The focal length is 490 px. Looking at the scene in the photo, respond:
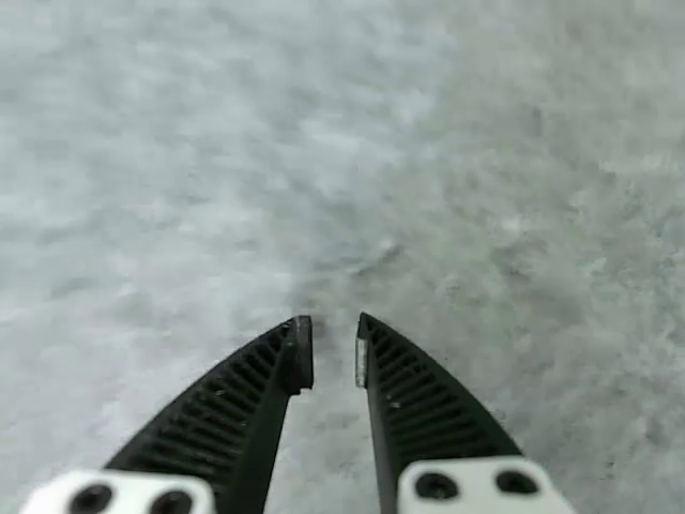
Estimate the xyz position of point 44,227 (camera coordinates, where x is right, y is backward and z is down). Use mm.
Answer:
(-99, -170, -8)

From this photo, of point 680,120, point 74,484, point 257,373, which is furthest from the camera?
point 680,120

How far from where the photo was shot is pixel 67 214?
0.170 metres

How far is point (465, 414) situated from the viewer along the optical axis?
3.65 inches

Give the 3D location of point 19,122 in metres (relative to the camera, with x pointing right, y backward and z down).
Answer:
(-0.108, -0.170, -0.045)

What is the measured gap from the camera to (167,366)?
17.2 cm

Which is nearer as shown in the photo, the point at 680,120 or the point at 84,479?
the point at 84,479

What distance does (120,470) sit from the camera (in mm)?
78

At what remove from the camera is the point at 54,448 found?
0.571ft

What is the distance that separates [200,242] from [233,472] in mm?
104

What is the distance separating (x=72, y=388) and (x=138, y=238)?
0.058 meters

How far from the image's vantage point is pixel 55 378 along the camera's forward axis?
0.172 metres

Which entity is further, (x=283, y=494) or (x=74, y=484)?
(x=283, y=494)

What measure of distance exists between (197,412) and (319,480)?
100 millimetres

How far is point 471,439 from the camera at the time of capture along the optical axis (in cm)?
8.7

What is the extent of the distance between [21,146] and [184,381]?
10.0 cm

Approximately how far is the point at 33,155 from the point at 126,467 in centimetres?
13.3

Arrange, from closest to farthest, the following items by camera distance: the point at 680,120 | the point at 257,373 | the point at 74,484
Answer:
1. the point at 74,484
2. the point at 257,373
3. the point at 680,120

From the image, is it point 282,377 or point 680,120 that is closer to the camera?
point 282,377

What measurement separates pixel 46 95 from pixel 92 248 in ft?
0.182

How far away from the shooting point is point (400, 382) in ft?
0.339

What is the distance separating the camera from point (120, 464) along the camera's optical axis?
0.080 metres

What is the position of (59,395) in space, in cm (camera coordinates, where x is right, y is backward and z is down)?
(-9.5, -17.2, 5.1)
